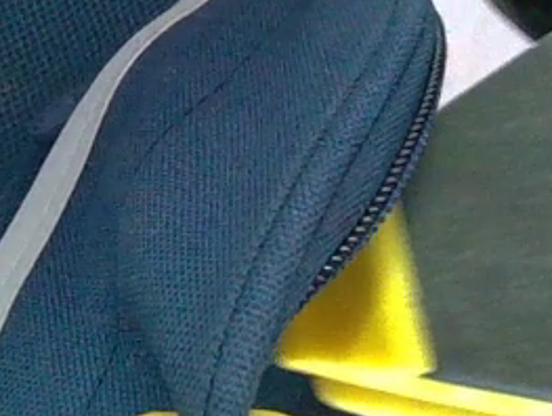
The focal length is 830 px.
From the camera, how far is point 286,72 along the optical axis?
0.415 ft

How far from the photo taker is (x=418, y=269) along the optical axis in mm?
132

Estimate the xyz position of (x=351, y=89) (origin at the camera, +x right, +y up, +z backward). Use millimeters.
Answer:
(11, 17, -119)

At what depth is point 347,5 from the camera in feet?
0.427

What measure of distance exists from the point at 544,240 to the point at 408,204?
0.070ft

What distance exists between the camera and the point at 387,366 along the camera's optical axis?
5.11 inches

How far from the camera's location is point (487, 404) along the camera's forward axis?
12.9 cm

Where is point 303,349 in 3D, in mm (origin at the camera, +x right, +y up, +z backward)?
(4, -24, -144)

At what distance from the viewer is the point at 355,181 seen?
11.5 centimetres

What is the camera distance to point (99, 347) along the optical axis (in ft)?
0.428

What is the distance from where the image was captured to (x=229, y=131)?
124 mm

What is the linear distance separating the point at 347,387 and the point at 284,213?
0.055m

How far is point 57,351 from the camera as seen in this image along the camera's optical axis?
134 millimetres

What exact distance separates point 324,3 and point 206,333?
0.061 metres

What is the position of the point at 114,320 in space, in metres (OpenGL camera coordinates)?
(-0.026, -0.018, -0.130)
